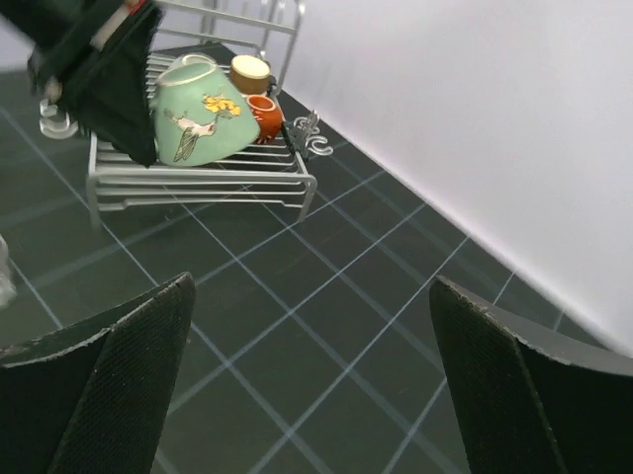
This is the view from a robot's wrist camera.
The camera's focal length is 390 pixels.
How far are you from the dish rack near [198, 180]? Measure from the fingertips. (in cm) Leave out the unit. 41.2
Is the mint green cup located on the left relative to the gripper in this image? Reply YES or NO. YES.
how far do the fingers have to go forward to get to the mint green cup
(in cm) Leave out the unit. 19.0
